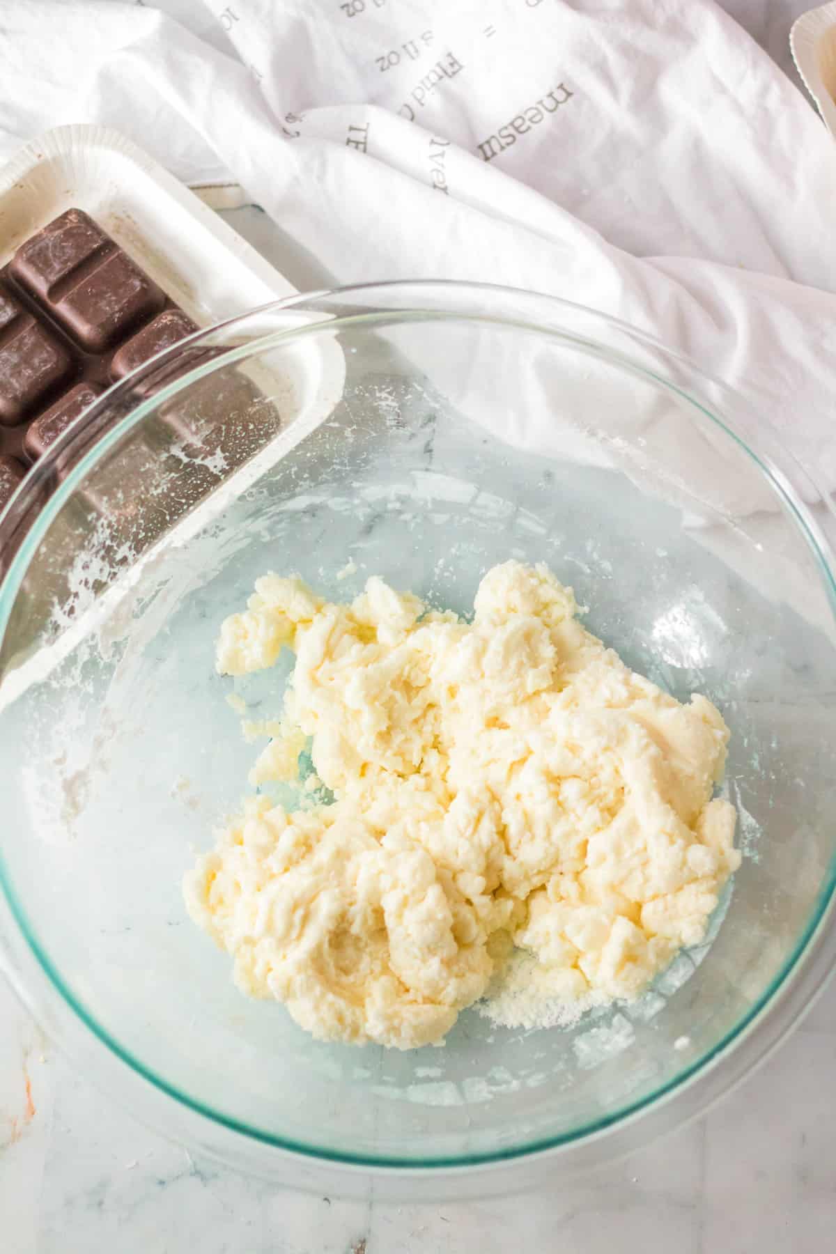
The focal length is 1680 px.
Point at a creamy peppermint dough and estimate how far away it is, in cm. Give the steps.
Pixel: (460, 810)
Edge pixels: (197, 863), (720, 777)
Size in pixels = √((720 − 197)² + (863 − 777)²) = 530 px
Actual size ≈ 15.8 cm
Distance = focal length × actual size ÷ size in pixels = 1680 × 15.8 ÷ 530 = 50.1 cm
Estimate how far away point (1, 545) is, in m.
0.534
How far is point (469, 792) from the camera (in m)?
0.503
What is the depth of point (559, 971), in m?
0.502
